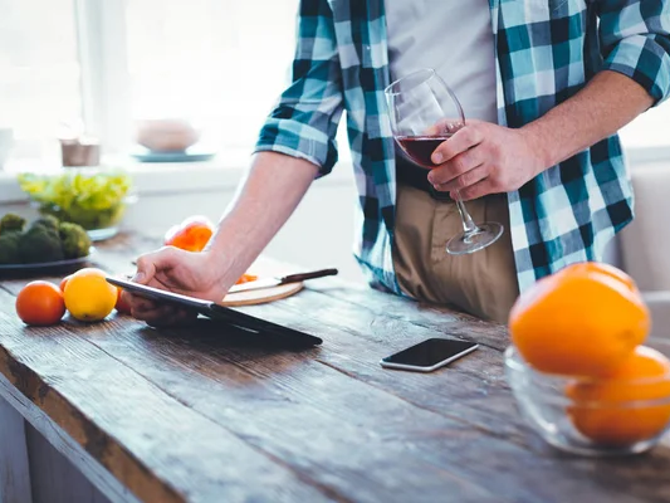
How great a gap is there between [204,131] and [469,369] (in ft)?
5.96

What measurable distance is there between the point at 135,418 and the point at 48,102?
2008 millimetres

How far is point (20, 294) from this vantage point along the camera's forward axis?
4.46ft

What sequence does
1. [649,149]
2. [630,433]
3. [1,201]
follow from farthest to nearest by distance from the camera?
[649,149] > [1,201] > [630,433]

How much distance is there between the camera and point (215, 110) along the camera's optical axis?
9.68 ft

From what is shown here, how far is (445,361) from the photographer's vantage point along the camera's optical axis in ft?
3.50

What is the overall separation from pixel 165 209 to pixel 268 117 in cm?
107

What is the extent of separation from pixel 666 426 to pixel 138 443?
46cm

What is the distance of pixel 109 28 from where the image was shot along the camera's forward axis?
2.72 m

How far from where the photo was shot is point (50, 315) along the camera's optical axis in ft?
4.41

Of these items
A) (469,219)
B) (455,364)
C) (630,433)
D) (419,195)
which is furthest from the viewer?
(419,195)

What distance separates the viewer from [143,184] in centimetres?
252

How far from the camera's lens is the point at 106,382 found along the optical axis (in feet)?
3.45

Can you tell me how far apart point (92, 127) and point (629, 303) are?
7.61 ft

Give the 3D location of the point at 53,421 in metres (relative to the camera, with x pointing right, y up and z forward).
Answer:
(-0.32, -0.19, 1.04)

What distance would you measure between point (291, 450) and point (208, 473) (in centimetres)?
8

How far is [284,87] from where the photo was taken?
1624 millimetres

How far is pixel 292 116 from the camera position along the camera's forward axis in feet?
5.12

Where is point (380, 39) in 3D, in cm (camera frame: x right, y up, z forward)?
(7, 34, 151)

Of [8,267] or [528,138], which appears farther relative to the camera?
[8,267]

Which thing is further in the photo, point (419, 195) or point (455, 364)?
point (419, 195)

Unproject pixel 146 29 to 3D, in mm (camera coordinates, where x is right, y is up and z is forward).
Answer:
(-567, 667, 2790)

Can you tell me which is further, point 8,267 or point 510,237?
point 8,267
